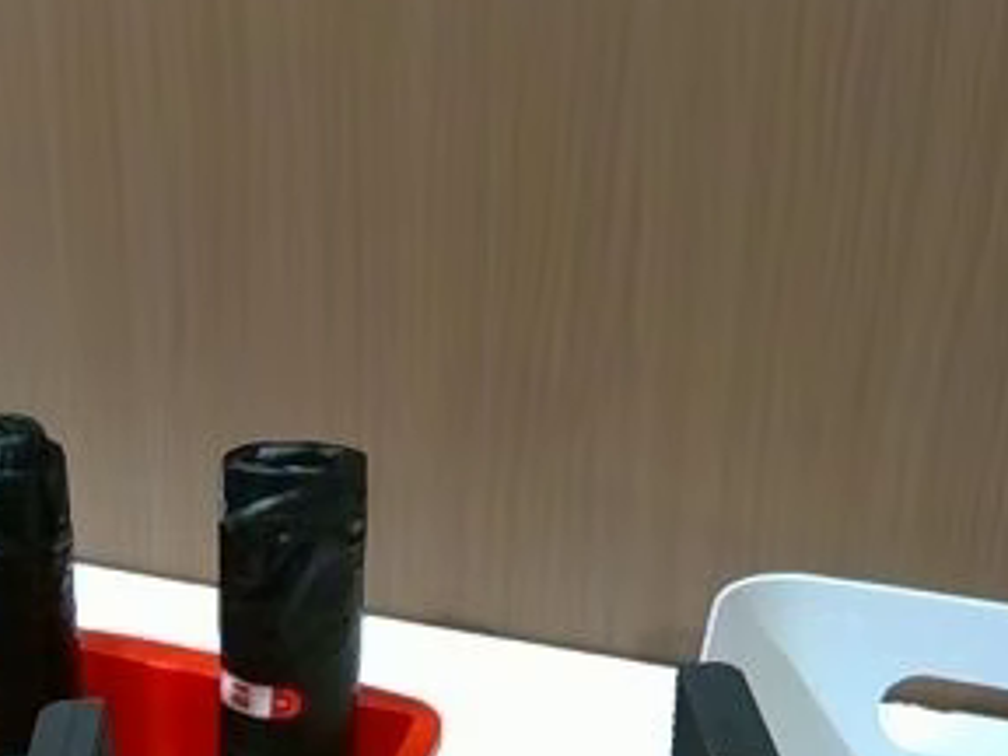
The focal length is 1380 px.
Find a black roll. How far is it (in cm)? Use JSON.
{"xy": [292, 526], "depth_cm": 41.2}
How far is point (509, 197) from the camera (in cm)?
57.3
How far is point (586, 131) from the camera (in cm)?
55.5
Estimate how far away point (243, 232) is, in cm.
61.3
